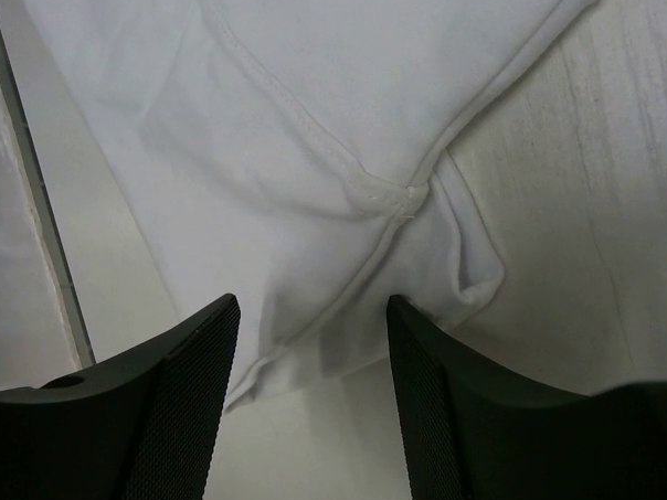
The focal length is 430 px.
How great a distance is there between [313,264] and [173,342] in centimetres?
6.4

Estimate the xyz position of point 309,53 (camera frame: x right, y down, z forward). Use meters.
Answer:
(-0.008, -0.062, 0.138)

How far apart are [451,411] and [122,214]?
25.7 cm

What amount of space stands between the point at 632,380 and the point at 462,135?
7.7 centimetres

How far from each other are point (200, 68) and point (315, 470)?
182 millimetres

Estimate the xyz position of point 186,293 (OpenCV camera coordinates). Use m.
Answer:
(-0.073, 0.021, 0.213)

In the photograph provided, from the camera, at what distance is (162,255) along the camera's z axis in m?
0.218

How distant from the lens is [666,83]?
93 mm

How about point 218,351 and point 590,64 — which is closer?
point 590,64

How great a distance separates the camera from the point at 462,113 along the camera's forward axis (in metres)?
0.114

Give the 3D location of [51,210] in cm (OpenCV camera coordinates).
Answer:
(-24.3, -3.4, 36.7)

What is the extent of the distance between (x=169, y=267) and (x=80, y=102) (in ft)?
0.364

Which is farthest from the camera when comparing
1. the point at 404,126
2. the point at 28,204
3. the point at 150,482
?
the point at 28,204

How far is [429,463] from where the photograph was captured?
90 mm

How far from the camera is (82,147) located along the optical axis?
11.53 inches

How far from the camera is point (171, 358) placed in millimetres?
89

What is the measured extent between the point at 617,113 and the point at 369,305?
8.9cm

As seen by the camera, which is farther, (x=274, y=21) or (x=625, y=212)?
(x=274, y=21)

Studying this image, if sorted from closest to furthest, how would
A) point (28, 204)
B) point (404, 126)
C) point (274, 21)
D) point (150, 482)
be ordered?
1. point (150, 482)
2. point (404, 126)
3. point (274, 21)
4. point (28, 204)

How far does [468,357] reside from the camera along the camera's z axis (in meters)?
0.093

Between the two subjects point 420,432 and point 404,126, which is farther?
point 404,126

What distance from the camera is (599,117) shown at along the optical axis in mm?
101

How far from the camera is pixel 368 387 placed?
0.165 m
